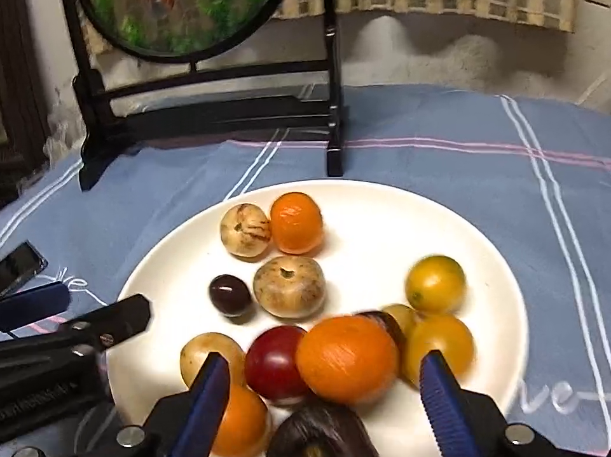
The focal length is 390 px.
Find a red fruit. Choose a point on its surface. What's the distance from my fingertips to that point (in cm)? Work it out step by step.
Where the fingertips would meet: pixel (330, 367), depth ≈ 12.9 cm
Red fruit: pixel (270, 368), depth ≈ 18.5 cm
Forward = object depth - fingertip depth = 18.5 - 12.9 = 5.6 cm
Right of the fingertips ≈ -2.9 cm
Down from the fingertips ≈ 1.6 cm
Straight-line distance = sqrt(forward^2 + right^2 + down^2) = sqrt(5.6^2 + (-2.9)^2 + 1.6^2) = 6.5 cm
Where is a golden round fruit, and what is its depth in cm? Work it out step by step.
Pixel: (436, 282)
Edges: (405, 284), (466, 284)
Span in the image = 466 - 405 = 61 px
Physical span ≈ 3.7 cm
Depth = focal length * physical span / span in the image = 390 * 3.7 / 61 = 23.7 cm
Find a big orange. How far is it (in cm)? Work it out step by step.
Pixel: (348, 360)
Edges: (295, 360), (398, 360)
Span in the image = 398 - 295 = 103 px
Physical span ≈ 4.5 cm
Depth = focal length * physical span / span in the image = 390 * 4.5 / 103 = 17.0 cm
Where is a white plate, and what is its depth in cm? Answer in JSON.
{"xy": [380, 228], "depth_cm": 30.0}
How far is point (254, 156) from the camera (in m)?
0.449
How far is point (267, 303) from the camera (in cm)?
23.7
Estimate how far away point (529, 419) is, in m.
0.180
